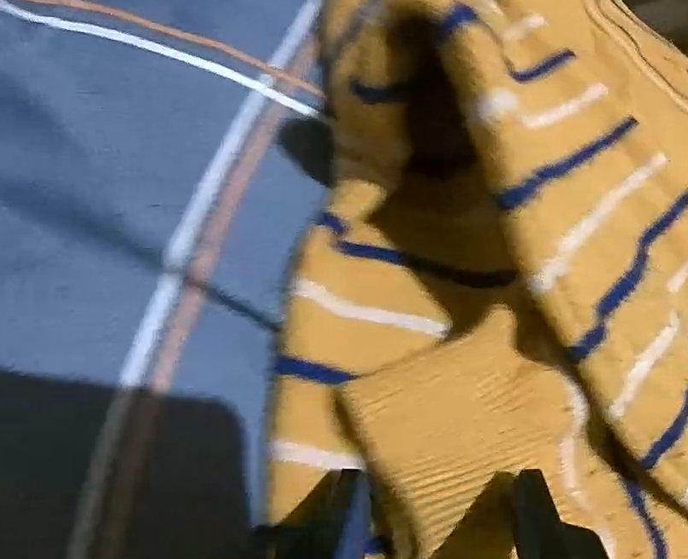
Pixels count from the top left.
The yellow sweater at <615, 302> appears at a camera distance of 131 mm.
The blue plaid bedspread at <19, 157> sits 132 mm from the camera.
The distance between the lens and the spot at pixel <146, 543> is 109 mm.
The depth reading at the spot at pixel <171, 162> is 146 mm.
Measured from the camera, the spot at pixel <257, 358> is 134 mm away.
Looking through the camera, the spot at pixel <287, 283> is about 144 mm away.
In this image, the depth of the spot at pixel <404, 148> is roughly 156 mm.
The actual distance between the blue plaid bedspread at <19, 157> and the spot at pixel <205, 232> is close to 65 mm.
